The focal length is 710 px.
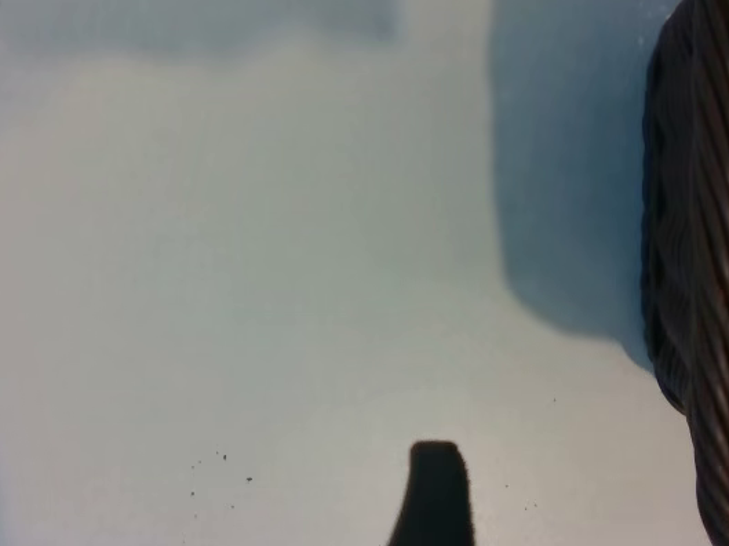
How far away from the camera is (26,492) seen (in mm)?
295

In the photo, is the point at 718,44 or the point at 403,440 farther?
the point at 403,440

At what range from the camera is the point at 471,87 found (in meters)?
0.271

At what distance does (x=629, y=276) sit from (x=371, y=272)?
103mm

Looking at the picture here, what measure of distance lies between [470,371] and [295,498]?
0.089 meters

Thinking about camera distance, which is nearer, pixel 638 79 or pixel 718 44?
pixel 718 44

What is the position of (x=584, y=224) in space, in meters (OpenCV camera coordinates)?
(0.087, -0.019, 0.283)

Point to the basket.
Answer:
[717,283]

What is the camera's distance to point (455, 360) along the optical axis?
0.290m

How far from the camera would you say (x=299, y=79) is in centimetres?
26.8

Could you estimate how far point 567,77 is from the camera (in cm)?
27.2

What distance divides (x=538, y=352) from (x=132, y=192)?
17.3cm

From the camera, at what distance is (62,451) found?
292mm

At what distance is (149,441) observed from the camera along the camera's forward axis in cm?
29.2

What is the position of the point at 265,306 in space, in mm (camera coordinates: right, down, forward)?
(-40, 13, 284)

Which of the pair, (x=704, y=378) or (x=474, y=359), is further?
(x=474, y=359)

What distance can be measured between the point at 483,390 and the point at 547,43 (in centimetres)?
13.9

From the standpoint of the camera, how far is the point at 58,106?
0.878ft
